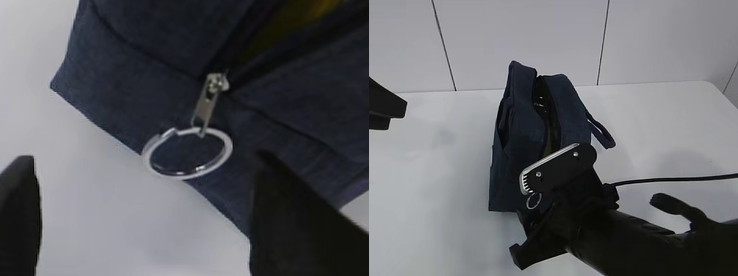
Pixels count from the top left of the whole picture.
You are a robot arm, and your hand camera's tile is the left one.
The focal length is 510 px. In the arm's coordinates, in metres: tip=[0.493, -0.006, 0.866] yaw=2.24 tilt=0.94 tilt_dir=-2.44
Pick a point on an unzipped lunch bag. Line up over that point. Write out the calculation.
Unzipped lunch bag: at (247, 9)
Where the gripper would land: (149, 270)
Error right in the image ≈ 0.028 m
Error up in the image ≈ 0.042 m
Image right, in the arm's axes = (cos(yaw), sin(yaw)) = (cos(2.24), sin(2.24)) = (-0.620, 0.784)
Image up, in the arm's axes = (-sin(yaw), cos(yaw)) = (-0.784, -0.620)
Move = error right × image right + error up × image up = 0.028 × (-0.620, 0.784) + 0.042 × (-0.784, -0.620) = (-0.050, -0.004) m
Goal = tip + move = (0.493, -0.006) + (-0.050, -0.004) = (0.443, -0.010) m
Length of the move = √((-0.050)² + (-0.004)²) = 0.050 m
Lined up before the move (within 0.02 m)? 0.050 ≥ 0.02, so no
